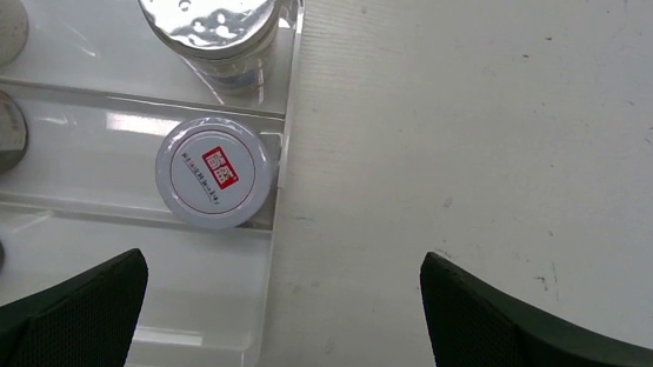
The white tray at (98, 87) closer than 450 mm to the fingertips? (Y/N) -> Y
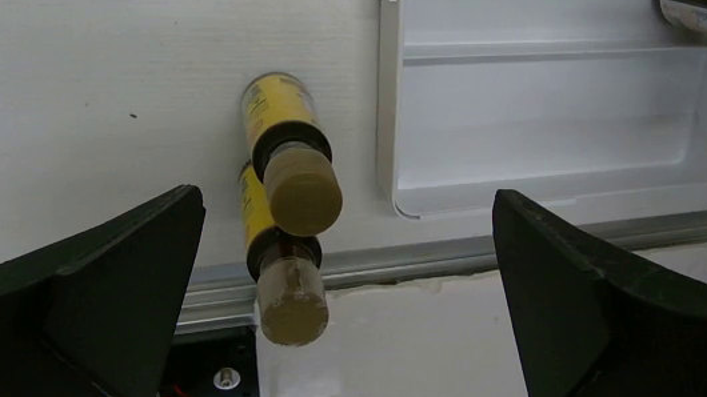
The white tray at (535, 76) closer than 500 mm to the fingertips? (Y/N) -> Y
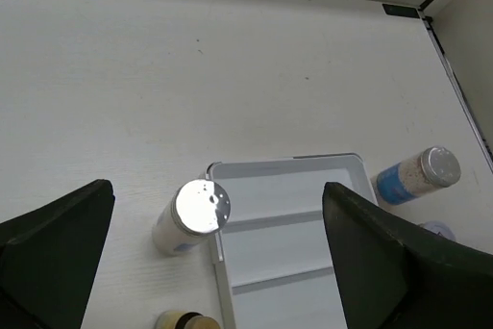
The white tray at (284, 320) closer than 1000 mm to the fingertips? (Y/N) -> Y
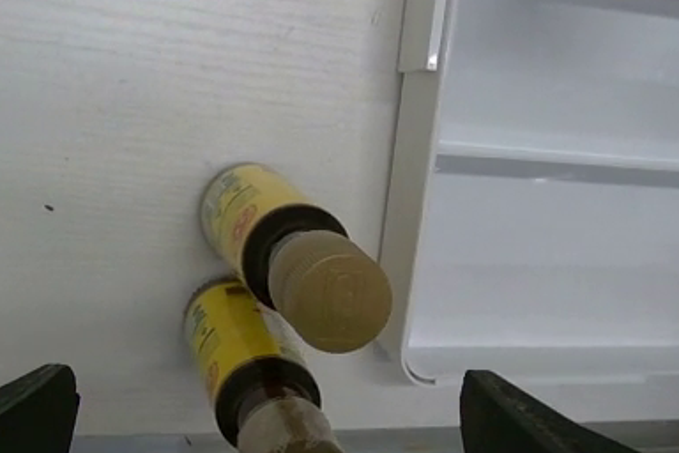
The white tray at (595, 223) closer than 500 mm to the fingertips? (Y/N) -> Y
